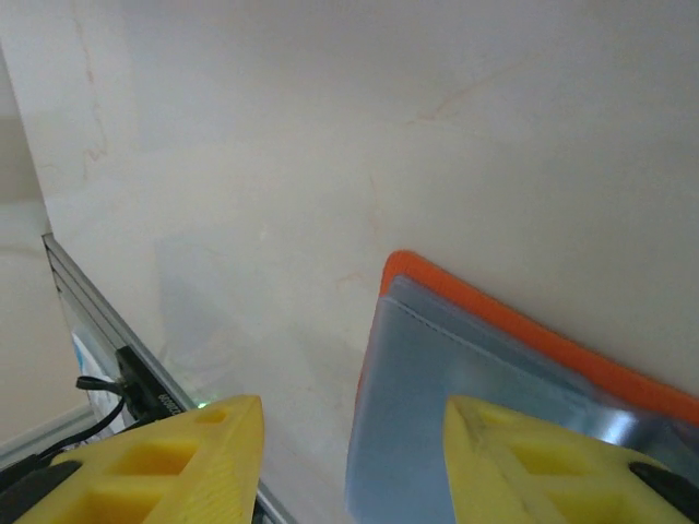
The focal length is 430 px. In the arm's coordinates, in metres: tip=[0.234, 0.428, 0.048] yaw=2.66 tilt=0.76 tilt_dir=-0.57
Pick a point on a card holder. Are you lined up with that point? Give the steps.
Card holder: at (524, 329)
Going straight down, the gripper lands at: (432, 355)
Gap right in the picture ≈ 0.020 m
Gap up in the picture ≈ 0.015 m
Picture right, in the arm's axes = (cos(yaw), sin(yaw)) = (cos(2.66), sin(2.66)) = (-0.886, 0.463)
Picture up, in the arm's axes = (-sin(yaw), cos(yaw)) = (-0.463, -0.886)
Move = gap right × picture right + gap up × picture up = 0.020 × (-0.886, 0.463) + 0.015 × (-0.463, -0.886) = (-0.025, -0.004) m
Goal = tip + move = (0.234, 0.428) + (-0.025, -0.004) = (0.209, 0.424) m
Length of the move = √((-0.025)² + (-0.004)²) = 0.025 m
Lined up (within 0.02 m)? 0.025 ≥ 0.02, so no
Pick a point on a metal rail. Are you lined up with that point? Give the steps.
Metal rail: at (93, 301)
Going straight down, the gripper lands at: (432, 355)
Gap right in the picture ≈ -0.381 m
Gap up in the picture ≈ -0.132 m, ignoring height (the point only appears above the landing spot because of the viewpoint)
Picture right, in the arm's axes = (cos(yaw), sin(yaw)) = (cos(2.66), sin(2.66)) = (-0.886, 0.463)
Picture up, in the arm's axes = (-sin(yaw), cos(yaw)) = (-0.463, -0.886)
Move = gap right × picture right + gap up × picture up = -0.381 × (-0.886, 0.463) + (-0.132) × (-0.463, -0.886) = (0.399, -0.059) m
Goal = tip + move = (0.234, 0.428) + (0.399, -0.059) = (0.633, 0.369) m
Length of the move = √(0.399² + (-0.059)²) = 0.403 m
Lined up (within 0.02 m)? 0.403 ≥ 0.02, so no
